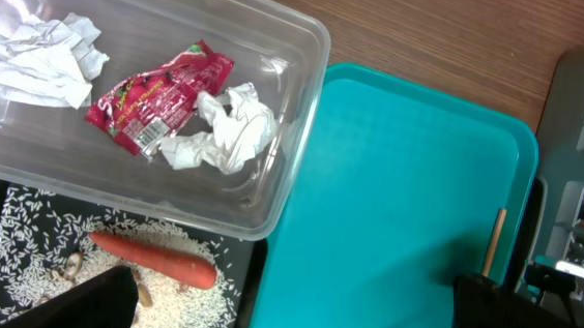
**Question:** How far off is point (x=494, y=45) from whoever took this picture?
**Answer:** about 16.0 inches

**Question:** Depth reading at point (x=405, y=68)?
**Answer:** about 15.3 inches

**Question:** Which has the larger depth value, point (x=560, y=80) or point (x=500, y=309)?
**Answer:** point (x=560, y=80)

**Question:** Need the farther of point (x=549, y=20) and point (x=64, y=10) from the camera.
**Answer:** point (x=549, y=20)

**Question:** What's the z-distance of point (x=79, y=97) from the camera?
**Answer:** about 11.7 inches

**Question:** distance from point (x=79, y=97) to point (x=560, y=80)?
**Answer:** about 21.1 inches

